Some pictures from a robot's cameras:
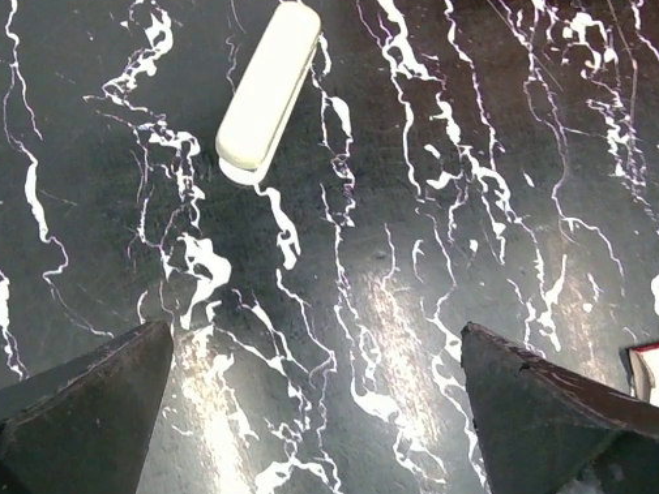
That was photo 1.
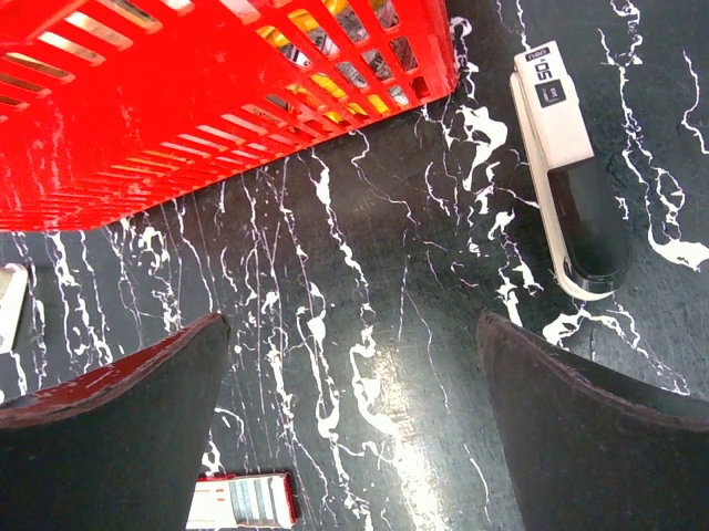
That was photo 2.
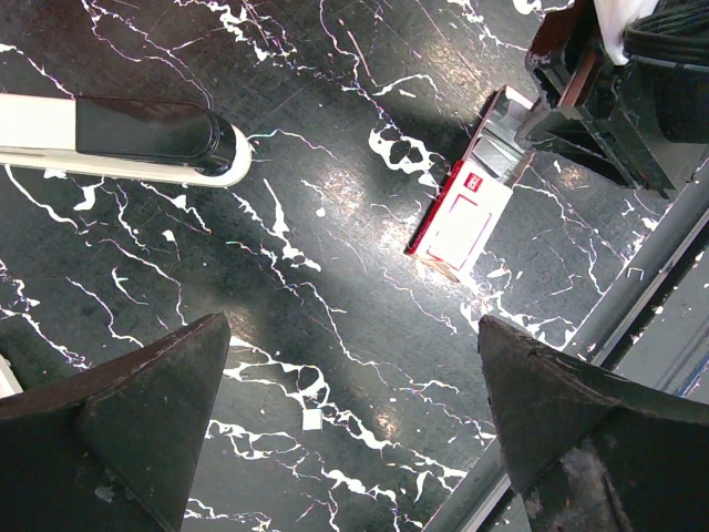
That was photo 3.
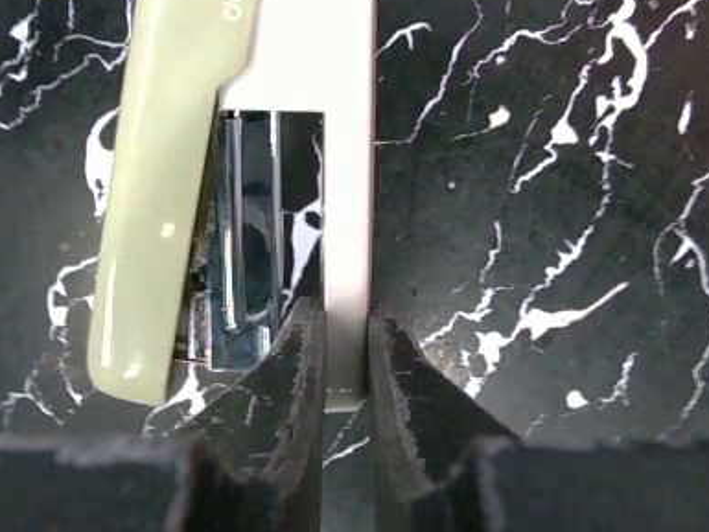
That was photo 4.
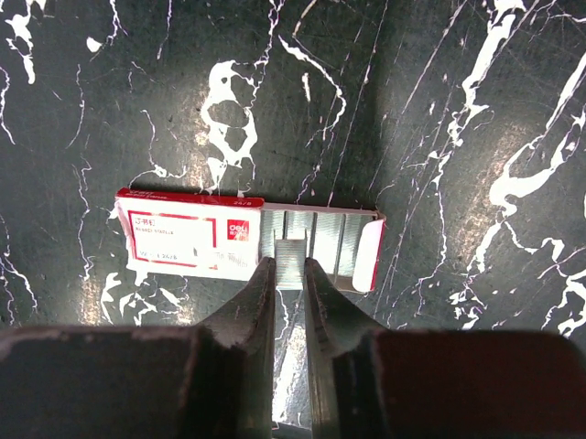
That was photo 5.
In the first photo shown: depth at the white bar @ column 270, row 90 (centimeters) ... 28.0
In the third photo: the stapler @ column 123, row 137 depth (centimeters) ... 19.2
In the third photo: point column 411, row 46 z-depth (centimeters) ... 26.4
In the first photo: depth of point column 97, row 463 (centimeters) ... 9.9
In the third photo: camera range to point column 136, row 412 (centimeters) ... 8.9
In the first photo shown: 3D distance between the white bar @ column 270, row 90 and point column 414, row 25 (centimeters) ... 12.6
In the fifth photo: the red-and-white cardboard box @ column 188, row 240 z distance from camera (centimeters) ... 16.7
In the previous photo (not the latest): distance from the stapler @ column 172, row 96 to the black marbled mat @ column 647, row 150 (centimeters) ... 16.1
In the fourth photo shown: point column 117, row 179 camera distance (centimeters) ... 12.7
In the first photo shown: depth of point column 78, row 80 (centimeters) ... 31.5
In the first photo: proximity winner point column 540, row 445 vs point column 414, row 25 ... point column 540, row 445
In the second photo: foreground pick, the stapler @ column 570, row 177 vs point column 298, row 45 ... point column 298, row 45
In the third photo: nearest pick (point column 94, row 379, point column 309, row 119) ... point column 94, row 379
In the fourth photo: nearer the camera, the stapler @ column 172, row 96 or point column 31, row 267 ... stapler @ column 172, row 96
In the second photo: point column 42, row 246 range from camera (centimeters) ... 47.8
